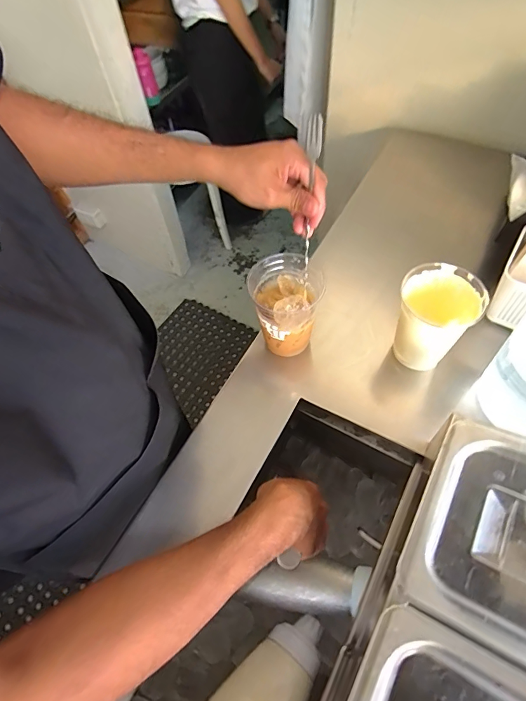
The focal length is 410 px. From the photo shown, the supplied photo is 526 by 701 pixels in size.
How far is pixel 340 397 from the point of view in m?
0.597

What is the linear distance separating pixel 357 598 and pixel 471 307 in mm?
369

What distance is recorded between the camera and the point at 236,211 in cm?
193.2

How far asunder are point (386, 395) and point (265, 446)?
0.251 m

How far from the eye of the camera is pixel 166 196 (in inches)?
57.23

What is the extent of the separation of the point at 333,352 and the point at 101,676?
0.432 metres

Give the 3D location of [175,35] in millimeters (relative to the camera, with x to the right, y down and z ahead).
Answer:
(-342, -1234, 1588)

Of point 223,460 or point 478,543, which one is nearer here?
point 478,543

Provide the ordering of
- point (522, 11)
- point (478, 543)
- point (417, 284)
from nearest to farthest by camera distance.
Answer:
point (478, 543) → point (417, 284) → point (522, 11)

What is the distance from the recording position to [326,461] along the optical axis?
680 mm

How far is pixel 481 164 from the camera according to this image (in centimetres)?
76.6

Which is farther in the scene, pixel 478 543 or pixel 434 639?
pixel 478 543

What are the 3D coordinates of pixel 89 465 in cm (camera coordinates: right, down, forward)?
(-14.5, 9.6, 33.7)

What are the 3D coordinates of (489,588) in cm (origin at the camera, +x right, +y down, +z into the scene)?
(18.1, 19.0, 32.3)

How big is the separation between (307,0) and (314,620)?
1.022 m

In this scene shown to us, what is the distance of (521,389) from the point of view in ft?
1.572

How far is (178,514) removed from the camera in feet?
2.170

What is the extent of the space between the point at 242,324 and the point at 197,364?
237mm

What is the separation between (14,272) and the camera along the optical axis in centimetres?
28.6

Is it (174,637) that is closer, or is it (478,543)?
(174,637)

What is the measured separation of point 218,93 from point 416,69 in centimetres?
87.2

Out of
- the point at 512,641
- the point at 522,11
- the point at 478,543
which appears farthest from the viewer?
the point at 522,11

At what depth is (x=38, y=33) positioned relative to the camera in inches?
39.73
